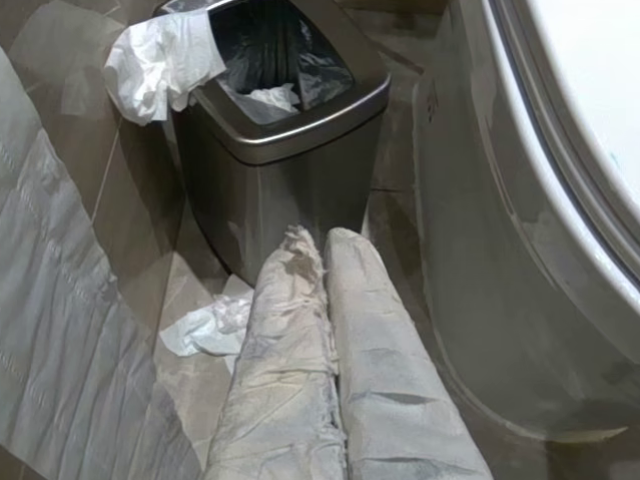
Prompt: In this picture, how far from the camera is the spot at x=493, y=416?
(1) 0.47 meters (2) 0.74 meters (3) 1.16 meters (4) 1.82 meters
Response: (2) 0.74 meters

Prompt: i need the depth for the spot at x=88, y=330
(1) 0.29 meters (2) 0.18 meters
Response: (1) 0.29 meters

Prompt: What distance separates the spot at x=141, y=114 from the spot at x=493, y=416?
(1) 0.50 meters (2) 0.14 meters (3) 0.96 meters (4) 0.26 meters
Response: (1) 0.50 meters

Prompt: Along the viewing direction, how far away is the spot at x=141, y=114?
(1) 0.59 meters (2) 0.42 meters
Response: (1) 0.59 meters

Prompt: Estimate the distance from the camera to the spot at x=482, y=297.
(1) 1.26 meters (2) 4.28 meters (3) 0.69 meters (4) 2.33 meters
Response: (3) 0.69 meters

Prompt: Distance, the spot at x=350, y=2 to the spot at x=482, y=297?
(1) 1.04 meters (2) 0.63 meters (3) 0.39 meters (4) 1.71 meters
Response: (2) 0.63 meters

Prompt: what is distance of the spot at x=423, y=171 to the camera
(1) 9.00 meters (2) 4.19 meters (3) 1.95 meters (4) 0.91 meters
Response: (4) 0.91 meters

